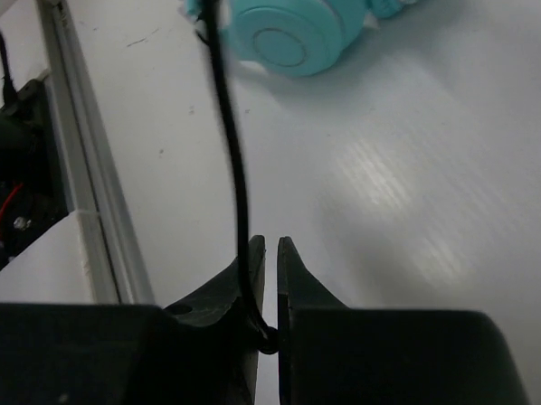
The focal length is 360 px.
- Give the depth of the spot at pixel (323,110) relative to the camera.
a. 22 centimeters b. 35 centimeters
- a
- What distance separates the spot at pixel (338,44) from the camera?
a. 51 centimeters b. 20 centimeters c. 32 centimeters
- b
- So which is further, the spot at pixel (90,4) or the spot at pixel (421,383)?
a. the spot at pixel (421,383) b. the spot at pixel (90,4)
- b
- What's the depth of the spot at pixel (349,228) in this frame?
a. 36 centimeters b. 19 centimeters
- b
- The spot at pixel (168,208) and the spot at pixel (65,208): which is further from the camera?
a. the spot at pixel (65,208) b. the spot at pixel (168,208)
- a
